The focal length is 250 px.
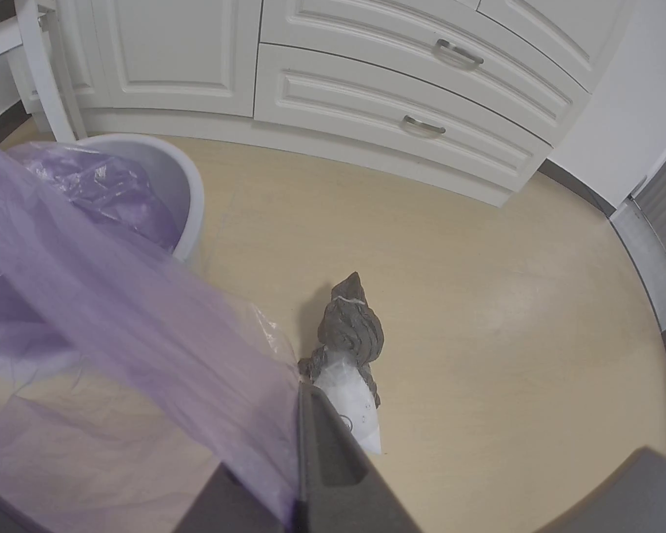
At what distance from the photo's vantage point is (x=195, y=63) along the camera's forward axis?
39.9 cm

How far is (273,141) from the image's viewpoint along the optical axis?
593 millimetres

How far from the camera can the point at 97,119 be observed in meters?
0.45

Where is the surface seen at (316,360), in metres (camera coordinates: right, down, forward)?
(-0.018, 0.120, 0.312)

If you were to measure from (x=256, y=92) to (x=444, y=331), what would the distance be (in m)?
0.62

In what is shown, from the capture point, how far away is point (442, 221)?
62.8 cm

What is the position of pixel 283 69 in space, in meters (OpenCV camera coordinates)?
(-0.090, -0.413, 0.435)

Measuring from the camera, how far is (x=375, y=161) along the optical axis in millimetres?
647

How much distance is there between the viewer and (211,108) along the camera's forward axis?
0.49m

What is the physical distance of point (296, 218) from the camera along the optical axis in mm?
497

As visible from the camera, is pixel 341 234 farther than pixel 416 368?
Yes

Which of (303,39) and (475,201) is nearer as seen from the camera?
(303,39)

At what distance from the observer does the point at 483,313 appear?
1.632ft

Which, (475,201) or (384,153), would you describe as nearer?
(384,153)

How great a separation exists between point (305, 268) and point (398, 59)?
0.46 meters

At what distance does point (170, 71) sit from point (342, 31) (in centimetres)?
38.9

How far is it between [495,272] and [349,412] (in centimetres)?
52.2

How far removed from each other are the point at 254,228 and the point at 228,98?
0.33m

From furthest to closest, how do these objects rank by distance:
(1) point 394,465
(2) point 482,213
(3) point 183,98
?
1. (2) point 482,213
2. (3) point 183,98
3. (1) point 394,465

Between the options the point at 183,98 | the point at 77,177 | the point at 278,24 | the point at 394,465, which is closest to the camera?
the point at 77,177

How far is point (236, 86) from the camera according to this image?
0.46 m

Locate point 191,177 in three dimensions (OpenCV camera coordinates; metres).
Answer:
(-0.106, -0.068, 0.166)

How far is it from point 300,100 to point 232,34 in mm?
204
